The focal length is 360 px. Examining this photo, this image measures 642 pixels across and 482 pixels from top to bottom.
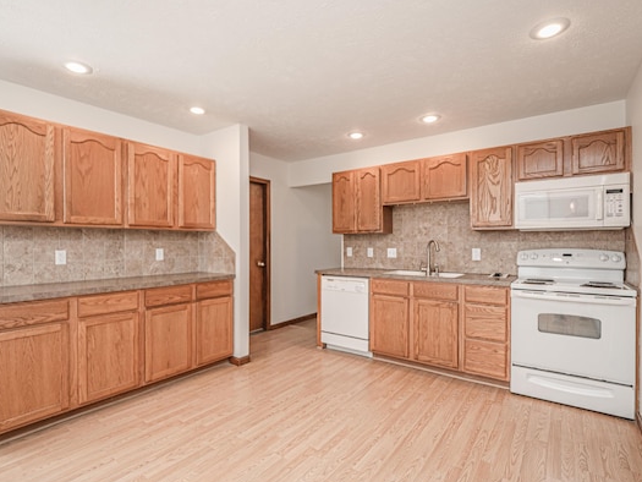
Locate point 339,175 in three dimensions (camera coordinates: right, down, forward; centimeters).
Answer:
(23, -81, 443)

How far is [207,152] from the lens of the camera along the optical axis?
399 cm

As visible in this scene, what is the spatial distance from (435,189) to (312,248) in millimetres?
2560

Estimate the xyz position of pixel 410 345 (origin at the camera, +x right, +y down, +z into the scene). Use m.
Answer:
(0.88, 1.03, 3.48)

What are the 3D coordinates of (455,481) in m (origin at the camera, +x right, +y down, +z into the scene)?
(0.71, 1.26, 1.84)

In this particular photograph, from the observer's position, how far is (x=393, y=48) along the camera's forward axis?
2216 mm

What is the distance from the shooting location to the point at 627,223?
266cm

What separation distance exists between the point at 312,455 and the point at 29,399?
184 centimetres

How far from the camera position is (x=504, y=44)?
217cm

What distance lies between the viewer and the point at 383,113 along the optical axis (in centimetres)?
331

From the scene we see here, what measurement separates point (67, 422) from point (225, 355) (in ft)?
4.43

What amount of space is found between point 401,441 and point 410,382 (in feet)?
3.27

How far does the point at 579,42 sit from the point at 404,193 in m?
2.00

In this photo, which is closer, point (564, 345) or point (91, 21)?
point (91, 21)

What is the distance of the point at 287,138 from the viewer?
4.12 meters

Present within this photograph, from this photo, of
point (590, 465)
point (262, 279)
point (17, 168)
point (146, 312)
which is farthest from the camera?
point (262, 279)

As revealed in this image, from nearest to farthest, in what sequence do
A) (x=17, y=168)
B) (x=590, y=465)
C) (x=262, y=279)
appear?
(x=590, y=465)
(x=17, y=168)
(x=262, y=279)

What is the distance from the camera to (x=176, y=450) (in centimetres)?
213

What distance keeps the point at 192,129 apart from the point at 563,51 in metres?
3.33

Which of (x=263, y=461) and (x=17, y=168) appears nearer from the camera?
(x=263, y=461)

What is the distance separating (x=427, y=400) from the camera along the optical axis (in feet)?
9.18

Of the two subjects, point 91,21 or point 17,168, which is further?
point 17,168

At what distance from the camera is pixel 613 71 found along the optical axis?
8.22ft
